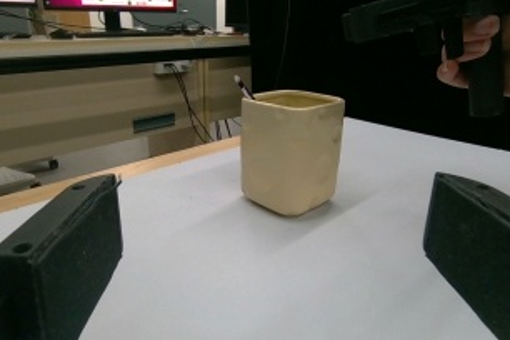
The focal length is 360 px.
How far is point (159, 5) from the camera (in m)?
1.762
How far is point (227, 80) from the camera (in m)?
1.761
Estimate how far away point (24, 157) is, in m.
1.342
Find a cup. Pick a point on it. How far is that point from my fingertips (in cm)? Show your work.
Where the fingertips would meet: at (264, 194), depth: about 11.4 cm
Cup: at (290, 119), depth: about 31.3 cm
Ahead = object depth - fingertip depth = 31.3 - 11.4 = 19.9 cm
Right of the fingertips: about 4.0 cm
Down from the fingertips: about -5.2 cm
Straight-line distance = sqrt(ahead^2 + right^2 + down^2) = sqrt(19.9^2 + 4.0^2 + (-5.2)^2) = 21.0 cm
